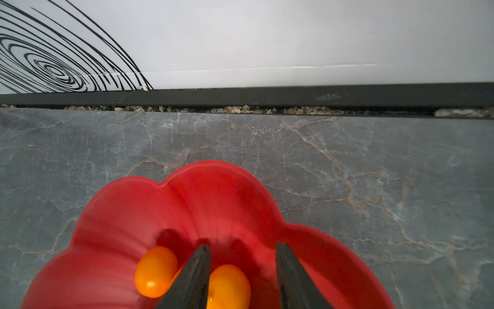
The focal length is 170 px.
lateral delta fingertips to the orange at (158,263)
6.4 centimetres to the left
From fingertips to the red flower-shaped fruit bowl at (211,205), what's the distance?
4.5 centimetres
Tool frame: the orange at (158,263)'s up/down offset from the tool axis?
4.6 centimetres down
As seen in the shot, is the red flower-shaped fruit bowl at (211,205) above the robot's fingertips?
yes
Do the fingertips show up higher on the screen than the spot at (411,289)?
yes
